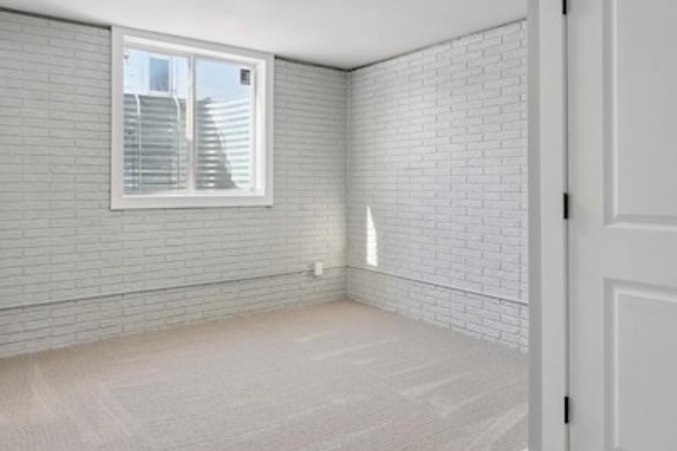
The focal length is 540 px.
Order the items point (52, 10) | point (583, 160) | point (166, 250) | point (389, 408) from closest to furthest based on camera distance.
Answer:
point (583, 160) → point (389, 408) → point (52, 10) → point (166, 250)

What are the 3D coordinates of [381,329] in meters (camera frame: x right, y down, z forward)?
(0.38, 0.90, 4.73)

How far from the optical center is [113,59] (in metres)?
4.35

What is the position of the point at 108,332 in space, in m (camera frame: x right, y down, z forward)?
(-1.87, 0.86, 4.48)

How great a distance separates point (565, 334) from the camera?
2.20 metres

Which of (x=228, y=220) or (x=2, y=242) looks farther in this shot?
(x=228, y=220)

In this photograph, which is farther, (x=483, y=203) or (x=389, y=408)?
(x=483, y=203)

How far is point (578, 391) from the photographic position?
2174 millimetres

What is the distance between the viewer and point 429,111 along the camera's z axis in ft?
16.0

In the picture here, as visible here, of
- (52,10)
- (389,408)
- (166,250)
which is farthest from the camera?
(166,250)

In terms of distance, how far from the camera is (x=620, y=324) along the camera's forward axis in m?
2.04

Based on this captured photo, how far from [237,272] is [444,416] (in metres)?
2.72

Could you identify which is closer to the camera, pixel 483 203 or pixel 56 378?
pixel 56 378

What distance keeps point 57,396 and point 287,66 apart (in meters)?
3.52

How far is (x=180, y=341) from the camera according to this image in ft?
14.5

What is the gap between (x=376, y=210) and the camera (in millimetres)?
5538

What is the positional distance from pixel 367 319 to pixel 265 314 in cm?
100

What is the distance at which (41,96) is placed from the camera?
4076mm

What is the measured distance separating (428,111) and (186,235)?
2.45m

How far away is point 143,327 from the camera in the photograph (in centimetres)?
465

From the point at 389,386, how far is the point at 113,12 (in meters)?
3.29

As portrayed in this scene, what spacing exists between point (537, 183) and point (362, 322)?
295cm

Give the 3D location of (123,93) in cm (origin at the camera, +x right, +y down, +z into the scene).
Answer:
(-179, -111, 448)
